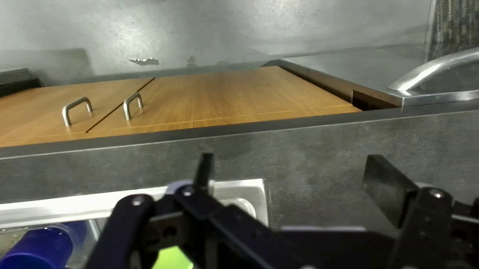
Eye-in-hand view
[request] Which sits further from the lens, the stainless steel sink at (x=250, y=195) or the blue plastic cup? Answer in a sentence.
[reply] I think the blue plastic cup.
